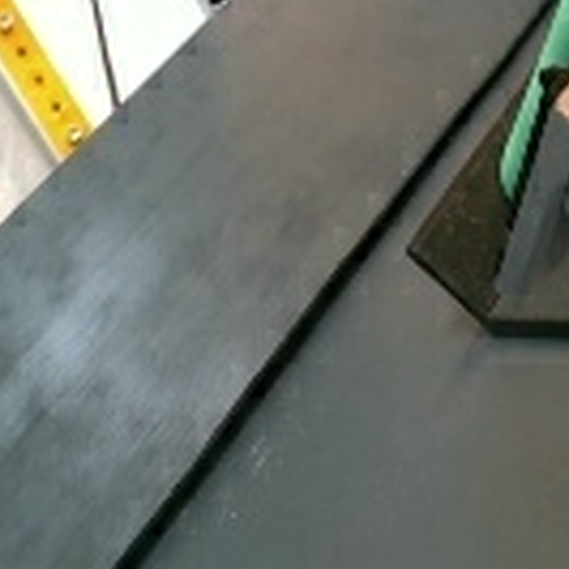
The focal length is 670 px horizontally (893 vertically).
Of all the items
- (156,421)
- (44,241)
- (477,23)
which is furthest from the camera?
(477,23)

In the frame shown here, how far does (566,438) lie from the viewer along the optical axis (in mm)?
202

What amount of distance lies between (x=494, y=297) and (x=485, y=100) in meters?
0.217

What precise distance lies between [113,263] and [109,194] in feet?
0.143

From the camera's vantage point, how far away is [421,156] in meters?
0.434

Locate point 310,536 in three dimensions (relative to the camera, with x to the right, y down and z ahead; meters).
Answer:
(0.010, 0.073, 0.264)

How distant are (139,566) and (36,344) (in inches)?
4.83

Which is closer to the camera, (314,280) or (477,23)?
(314,280)

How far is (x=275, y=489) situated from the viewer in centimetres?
30.6

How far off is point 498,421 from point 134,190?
0.293 m

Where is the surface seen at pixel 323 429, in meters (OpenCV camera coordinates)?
(0.018, 0.050, 0.313)

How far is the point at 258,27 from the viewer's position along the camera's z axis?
505mm

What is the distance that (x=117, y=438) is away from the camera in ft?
1.231

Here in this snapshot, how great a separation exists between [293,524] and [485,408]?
0.088 m

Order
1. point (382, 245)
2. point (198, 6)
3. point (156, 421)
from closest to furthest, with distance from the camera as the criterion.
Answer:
1. point (156, 421)
2. point (382, 245)
3. point (198, 6)

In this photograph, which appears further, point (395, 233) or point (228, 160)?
point (228, 160)

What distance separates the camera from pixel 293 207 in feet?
1.399

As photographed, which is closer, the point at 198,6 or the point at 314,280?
the point at 314,280

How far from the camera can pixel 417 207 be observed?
0.409 meters

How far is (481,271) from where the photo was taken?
0.269 meters

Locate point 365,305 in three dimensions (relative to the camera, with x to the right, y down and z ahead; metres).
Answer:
(0.045, 0.008, 0.368)

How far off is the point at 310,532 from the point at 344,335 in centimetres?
11.3

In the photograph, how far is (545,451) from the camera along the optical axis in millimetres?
204
